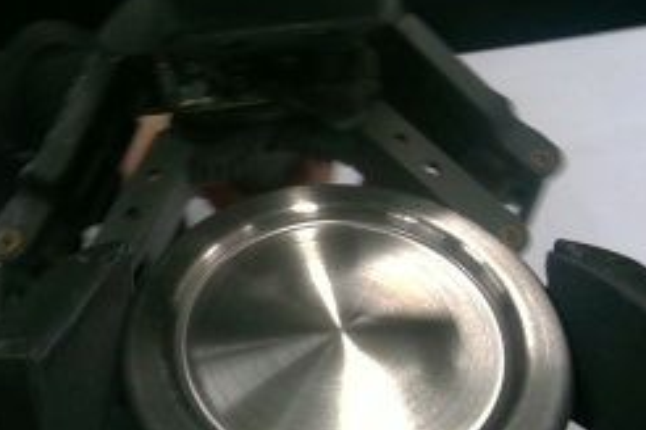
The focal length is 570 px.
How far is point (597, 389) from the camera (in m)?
0.083
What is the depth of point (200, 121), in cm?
12.8
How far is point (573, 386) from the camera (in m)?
0.081
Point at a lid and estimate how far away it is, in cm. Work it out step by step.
Location: (342, 350)
Opposite edges: (124, 371), (568, 371)
Size in pixels = 568 - 124 = 444 px
True size ≈ 6.3 cm
Distance = focal length · true size / size in pixels = 570 · 6.3 / 444 = 8.1 cm
